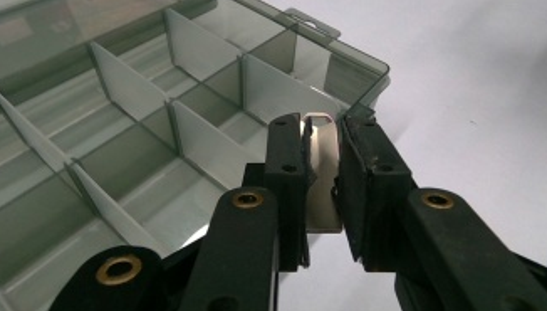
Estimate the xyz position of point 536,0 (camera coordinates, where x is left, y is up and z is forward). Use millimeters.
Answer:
(-268, 158, 348)

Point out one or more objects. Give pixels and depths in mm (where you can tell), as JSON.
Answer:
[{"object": "box", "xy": [111, 131]}, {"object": "small flat metal plate", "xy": [322, 153], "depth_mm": 95}]

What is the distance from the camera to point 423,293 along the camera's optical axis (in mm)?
67

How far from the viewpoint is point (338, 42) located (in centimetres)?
20.7

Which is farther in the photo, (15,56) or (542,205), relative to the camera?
(15,56)

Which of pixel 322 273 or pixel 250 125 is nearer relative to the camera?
pixel 322 273

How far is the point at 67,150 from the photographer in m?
0.199

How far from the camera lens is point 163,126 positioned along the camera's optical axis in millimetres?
175

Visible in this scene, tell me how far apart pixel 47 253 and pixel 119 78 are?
89 millimetres

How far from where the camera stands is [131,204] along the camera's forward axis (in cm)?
18.0

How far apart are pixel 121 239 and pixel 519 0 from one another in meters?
0.409

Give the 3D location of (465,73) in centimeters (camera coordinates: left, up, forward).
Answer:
(-14.5, 6.2, 26.3)

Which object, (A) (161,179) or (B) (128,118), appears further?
(B) (128,118)

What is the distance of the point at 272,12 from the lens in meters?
0.224

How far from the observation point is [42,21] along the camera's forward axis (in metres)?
0.266

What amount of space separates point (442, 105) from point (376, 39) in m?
0.080

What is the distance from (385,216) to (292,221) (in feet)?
0.064

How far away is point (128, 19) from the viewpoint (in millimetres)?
271
